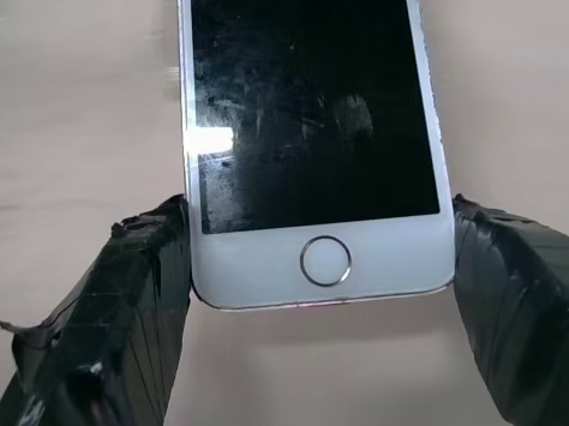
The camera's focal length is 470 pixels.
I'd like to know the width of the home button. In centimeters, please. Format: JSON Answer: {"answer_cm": 1.0}
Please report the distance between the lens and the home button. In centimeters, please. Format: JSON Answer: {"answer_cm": 9.5}
